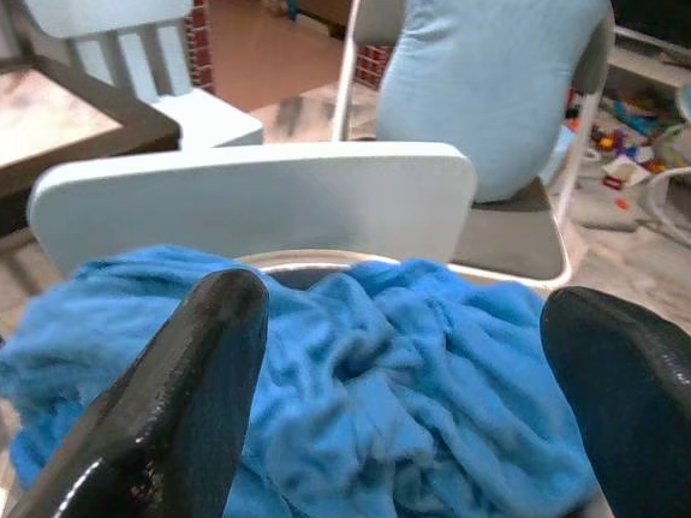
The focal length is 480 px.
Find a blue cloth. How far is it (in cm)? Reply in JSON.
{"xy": [487, 55], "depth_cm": 76.5}
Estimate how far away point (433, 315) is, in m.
0.283
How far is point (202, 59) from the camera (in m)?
1.302
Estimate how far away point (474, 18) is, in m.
0.755
